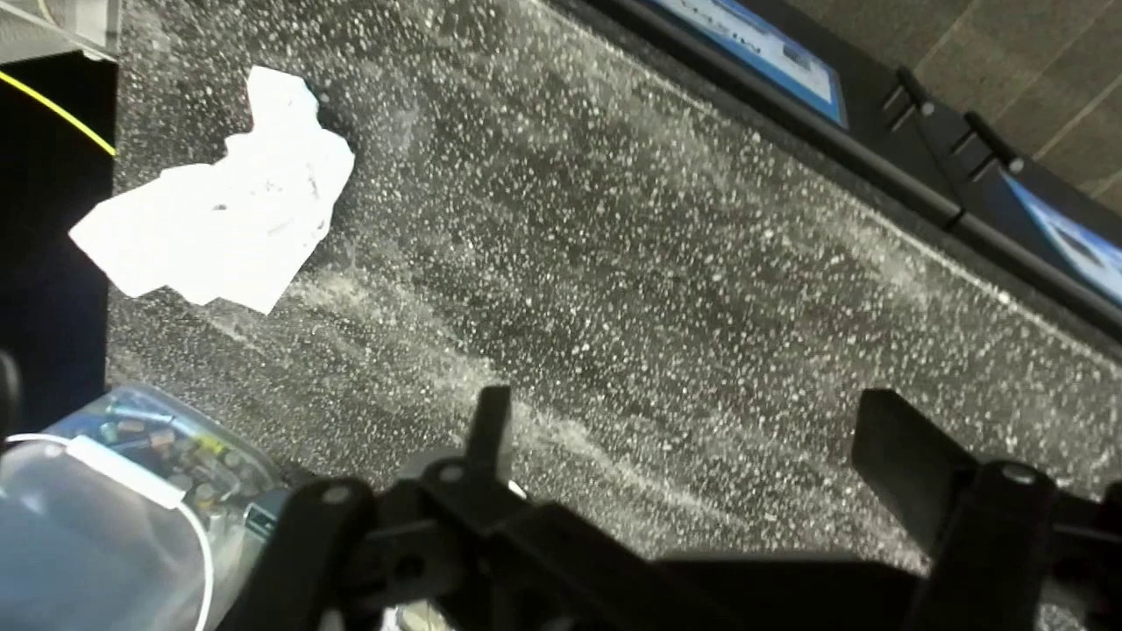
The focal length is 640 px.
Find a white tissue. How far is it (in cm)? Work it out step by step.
Location: (212, 233)
Opposite edges: (144, 293), (327, 131)
Apparent size = sqrt((327 - 144)**2 + (293 - 131)**2) = 244 px
True size ~ 11.6 cm
Depth = focal length * true size / apparent size = 640 * 11.6 / 244 = 30.4 cm
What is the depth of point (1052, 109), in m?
0.93
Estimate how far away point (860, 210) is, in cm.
27.0
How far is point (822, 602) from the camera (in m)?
0.08
